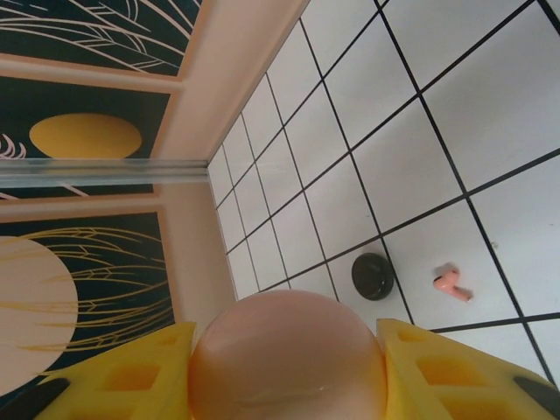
Input: Is the camera closer to the surface at (x=150, y=117) than to the surface at (x=422, y=144)? Return a boolean.
Output: false
Input: How far off is the surface at (x=34, y=355) from whoever took this picture? (Unit: mm) No need to be exact. Use a full sentence.
Output: The camera is separated from the surface at (x=34, y=355) by 563 millimeters.
Input: Find the depth of the surface at (x=120, y=166). (Unit: mm) No need to be exact. Use a full sentence.
Output: The distance from the camera to the surface at (x=120, y=166) is 721 millimeters.
Input: How far is the surface at (x=16, y=269) from me, looking through this camera? (Unit: mm) No need to be exact. Use a full sentence.
Output: The surface at (x=16, y=269) sits 594 millimeters from the camera.
Input: i need the depth for the surface at (x=454, y=358)
(Unit: mm) No need to be exact. Use a full sentence.
Output: In this image, the depth of the surface at (x=454, y=358) is roughly 70 millimeters.
Input: How far apart are the surface at (x=34, y=355) and the surface at (x=120, y=166) in real space, point to point? (Unit: mm) No need to be exact. Use a full sentence.
Output: Taking depth into account, the surface at (x=34, y=355) and the surface at (x=120, y=166) are 374 millimeters apart.
Input: camera to the surface at (x=327, y=317) distance pls
(Unit: mm) No need to be exact. Use a full sentence.
Output: The depth at the surface at (x=327, y=317) is 83 millimeters.
